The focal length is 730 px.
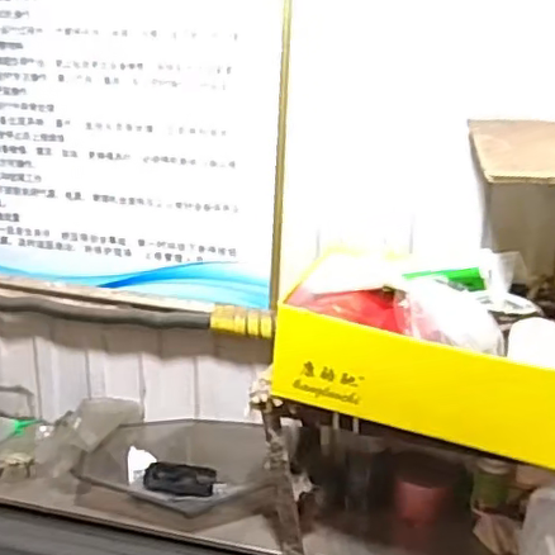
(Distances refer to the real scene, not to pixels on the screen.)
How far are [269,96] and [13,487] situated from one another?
72.6 centimetres

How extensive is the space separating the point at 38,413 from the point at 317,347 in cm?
69.7

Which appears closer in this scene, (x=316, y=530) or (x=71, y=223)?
(x=316, y=530)

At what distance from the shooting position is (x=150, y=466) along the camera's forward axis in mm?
1137

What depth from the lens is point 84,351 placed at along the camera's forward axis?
4.166 feet

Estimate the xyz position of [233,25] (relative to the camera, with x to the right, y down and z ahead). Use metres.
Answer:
(-0.063, -0.358, 1.042)

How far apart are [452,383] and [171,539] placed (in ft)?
1.651

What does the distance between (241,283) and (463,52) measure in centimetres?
46.1

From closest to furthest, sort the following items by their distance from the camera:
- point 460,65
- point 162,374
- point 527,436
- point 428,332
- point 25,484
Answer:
point 527,436 < point 428,332 < point 460,65 < point 25,484 < point 162,374

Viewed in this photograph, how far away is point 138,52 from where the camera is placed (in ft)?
3.539

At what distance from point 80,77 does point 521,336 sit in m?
0.738

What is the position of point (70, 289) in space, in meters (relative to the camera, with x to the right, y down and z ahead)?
(-0.344, 0.020, 1.198)

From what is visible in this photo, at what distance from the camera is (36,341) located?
1282mm

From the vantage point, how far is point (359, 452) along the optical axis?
3.652ft

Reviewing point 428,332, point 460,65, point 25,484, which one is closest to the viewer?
point 428,332

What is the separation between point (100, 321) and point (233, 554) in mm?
436

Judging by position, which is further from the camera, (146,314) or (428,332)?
(146,314)

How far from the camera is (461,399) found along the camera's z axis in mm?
810

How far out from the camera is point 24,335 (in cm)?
127.7

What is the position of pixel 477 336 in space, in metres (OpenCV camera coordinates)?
(0.234, 0.069, 0.870)

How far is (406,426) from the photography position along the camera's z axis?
0.830 meters

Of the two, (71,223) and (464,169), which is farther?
(71,223)

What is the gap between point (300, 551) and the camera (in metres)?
0.972
